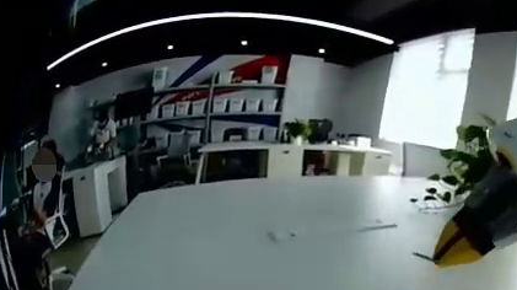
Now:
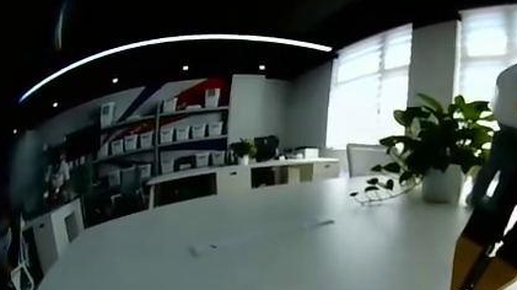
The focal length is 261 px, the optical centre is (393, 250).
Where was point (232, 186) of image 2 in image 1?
[284, 164]
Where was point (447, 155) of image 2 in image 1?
hidden
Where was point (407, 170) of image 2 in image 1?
[463, 184]
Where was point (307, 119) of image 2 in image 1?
[363, 108]
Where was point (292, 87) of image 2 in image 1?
[351, 74]
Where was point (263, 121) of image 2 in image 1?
[318, 103]
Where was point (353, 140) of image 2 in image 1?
[409, 139]
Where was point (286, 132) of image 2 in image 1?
[341, 117]
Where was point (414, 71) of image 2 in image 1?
[473, 77]
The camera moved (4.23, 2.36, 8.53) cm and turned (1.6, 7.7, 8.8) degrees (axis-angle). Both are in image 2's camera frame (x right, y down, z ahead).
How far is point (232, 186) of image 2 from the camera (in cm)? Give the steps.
Match in image 1: (284, 164)
Lens distortion: too large to triangulate
Depth by eye ≈ 226.7 cm
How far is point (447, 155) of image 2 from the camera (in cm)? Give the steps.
Match in image 1: hidden, so can't triangulate
Depth by eye ≈ 70.3 cm
